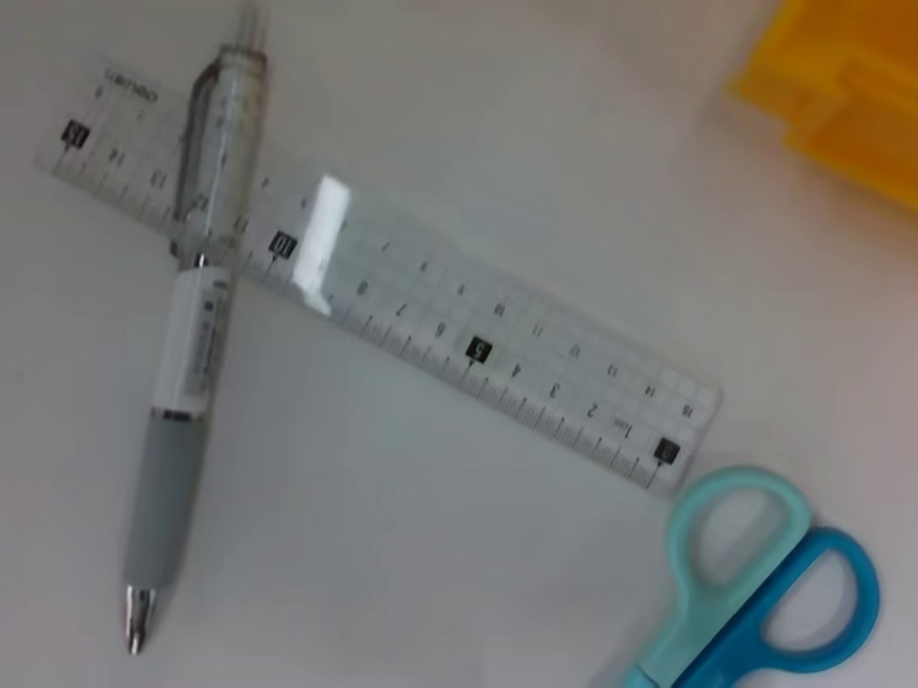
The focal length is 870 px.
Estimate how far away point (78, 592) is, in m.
0.20
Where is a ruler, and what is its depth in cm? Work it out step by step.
Location: (330, 247)
Opposite edges: (62, 110), (699, 442)
Size in pixels = √((699 - 62)² + (442 - 110)²) = 718 px
Real size ≈ 16.7 cm
Depth = focal length · real size / size in pixels = 870 · 16.7 / 718 = 20.2 cm
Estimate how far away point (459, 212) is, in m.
0.20
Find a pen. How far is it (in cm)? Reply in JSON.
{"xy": [221, 136], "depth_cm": 19.9}
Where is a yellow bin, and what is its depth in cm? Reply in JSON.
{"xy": [834, 68], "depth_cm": 14.4}
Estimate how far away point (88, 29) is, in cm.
20.5
